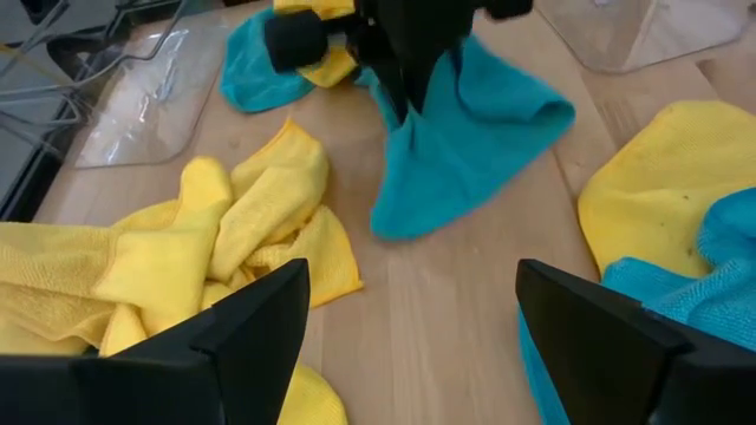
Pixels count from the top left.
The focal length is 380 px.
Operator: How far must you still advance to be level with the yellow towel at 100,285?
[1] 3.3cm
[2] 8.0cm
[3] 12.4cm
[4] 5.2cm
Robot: [3]
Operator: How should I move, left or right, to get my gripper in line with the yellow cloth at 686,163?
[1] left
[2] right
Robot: [2]
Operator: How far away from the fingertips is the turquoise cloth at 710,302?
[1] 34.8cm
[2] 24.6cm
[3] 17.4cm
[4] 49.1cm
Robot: [3]
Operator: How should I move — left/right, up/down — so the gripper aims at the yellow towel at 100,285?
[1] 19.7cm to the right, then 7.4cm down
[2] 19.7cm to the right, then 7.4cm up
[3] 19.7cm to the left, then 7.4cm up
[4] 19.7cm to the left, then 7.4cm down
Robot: [4]
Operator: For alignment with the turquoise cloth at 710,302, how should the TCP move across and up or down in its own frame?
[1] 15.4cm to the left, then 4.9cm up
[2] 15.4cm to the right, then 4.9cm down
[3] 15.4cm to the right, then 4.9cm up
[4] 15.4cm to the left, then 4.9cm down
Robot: [2]
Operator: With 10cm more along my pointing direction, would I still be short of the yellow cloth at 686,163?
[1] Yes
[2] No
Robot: [1]
